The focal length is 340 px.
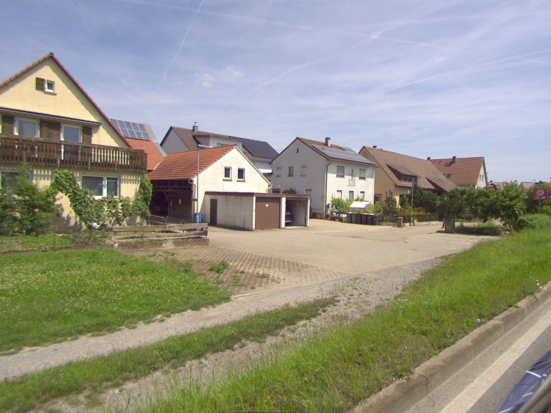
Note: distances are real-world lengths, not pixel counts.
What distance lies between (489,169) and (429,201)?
139 feet

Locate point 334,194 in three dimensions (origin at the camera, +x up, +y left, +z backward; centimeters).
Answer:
(135, -680, -3966)

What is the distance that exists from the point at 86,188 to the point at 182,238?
6.86 metres

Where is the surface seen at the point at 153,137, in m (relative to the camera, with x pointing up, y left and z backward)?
(7.94, 14.57, -40.19)

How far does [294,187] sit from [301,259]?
99.6ft

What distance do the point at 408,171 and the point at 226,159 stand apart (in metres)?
35.0

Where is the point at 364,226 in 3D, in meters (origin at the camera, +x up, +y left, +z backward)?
(-1.74, -8.10, -31.56)

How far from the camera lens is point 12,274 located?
24.5 feet

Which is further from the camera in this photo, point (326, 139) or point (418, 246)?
point (326, 139)

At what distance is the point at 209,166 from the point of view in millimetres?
27629

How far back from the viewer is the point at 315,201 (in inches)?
1550

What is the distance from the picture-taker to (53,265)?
8.25 metres

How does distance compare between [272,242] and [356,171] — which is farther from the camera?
[356,171]

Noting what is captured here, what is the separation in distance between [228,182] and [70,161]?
44.7 feet

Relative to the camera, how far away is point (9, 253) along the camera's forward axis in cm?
989

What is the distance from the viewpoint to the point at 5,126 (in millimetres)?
16840

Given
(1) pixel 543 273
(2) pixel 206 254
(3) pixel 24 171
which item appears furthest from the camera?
(3) pixel 24 171

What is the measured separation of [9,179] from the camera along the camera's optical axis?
15.8 metres

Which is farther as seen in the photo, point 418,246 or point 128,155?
point 128,155

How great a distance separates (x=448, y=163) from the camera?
264 ft

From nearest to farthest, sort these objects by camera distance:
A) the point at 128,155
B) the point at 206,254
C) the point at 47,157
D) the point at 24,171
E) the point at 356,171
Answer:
the point at 206,254
the point at 24,171
the point at 47,157
the point at 128,155
the point at 356,171

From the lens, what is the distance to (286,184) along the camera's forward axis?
140ft

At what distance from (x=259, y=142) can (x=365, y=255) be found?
1637 inches
